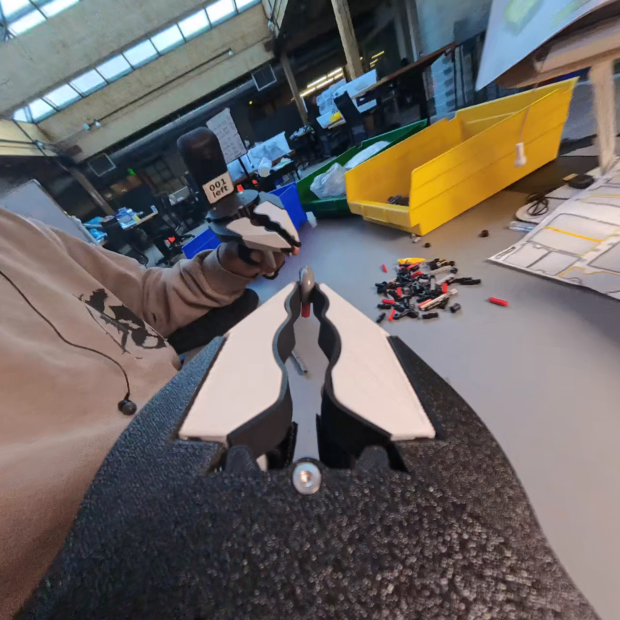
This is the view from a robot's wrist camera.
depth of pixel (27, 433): 7 inches
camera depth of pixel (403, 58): 194 inches
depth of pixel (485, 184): 16 inches
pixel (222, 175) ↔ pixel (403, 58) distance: 266 inches
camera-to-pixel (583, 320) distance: 8 inches
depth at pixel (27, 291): 10 inches
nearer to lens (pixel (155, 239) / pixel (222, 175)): Pixel (222, 175)
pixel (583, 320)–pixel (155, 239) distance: 199 inches
